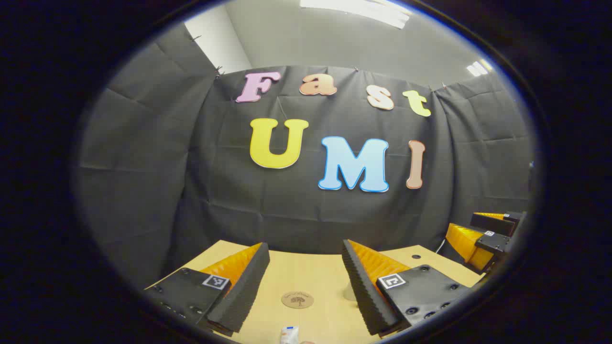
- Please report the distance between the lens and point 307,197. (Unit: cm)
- 87.4 cm
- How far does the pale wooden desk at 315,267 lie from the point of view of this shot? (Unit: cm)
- 58.5 cm
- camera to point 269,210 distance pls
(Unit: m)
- 0.875 m
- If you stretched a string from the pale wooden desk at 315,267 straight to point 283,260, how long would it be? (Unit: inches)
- 6.2 in
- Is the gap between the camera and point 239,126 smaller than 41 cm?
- no
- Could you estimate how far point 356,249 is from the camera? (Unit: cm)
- 11.9 cm
